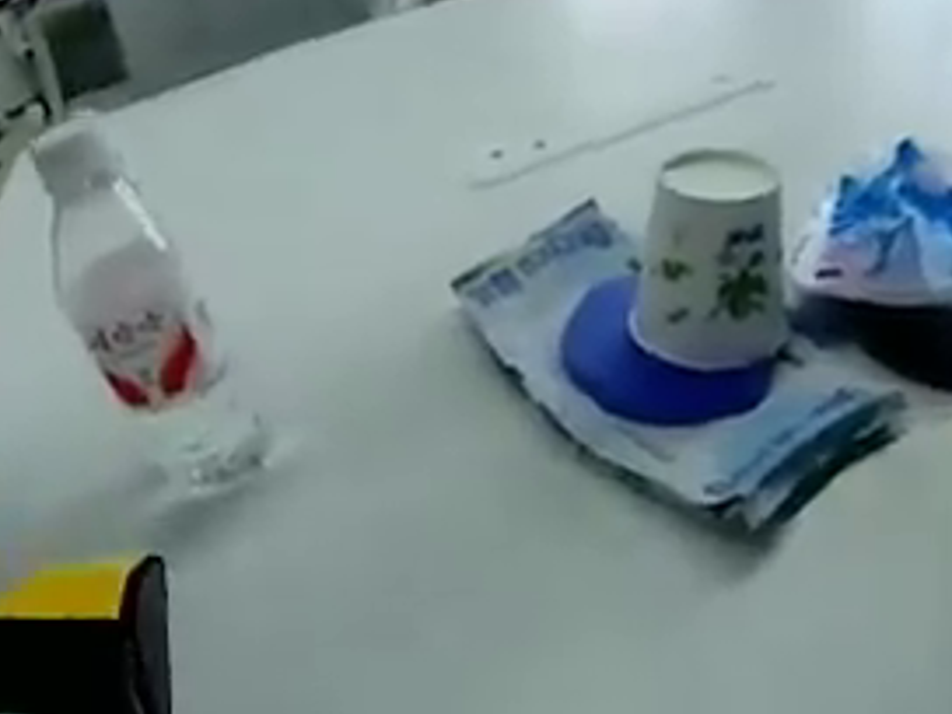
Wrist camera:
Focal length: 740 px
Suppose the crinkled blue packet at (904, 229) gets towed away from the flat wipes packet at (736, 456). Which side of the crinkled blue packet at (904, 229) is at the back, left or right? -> left
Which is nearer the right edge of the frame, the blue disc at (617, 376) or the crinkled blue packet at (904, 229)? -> the crinkled blue packet
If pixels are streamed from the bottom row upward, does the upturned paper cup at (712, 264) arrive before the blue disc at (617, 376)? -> no
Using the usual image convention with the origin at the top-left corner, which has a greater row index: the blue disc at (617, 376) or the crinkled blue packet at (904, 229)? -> the blue disc
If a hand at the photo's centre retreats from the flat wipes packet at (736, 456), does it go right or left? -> left
